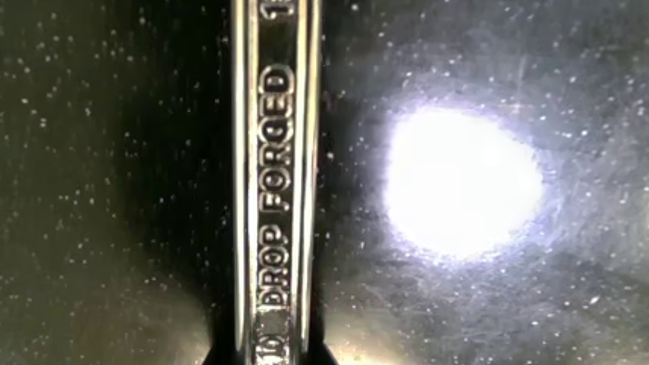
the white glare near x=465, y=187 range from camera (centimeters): 8.0
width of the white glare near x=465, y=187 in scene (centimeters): 2.6
